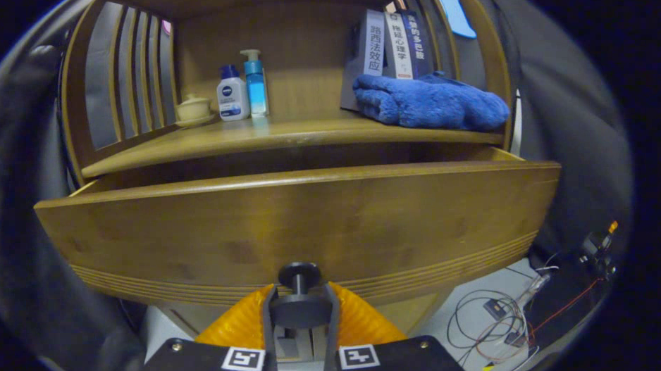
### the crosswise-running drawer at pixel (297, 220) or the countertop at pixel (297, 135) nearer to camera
crosswise-running drawer

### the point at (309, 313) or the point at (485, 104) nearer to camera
point at (309, 313)

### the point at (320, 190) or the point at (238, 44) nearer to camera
point at (320, 190)

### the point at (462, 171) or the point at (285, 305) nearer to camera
point at (285, 305)

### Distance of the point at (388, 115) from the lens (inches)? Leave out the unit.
8.9

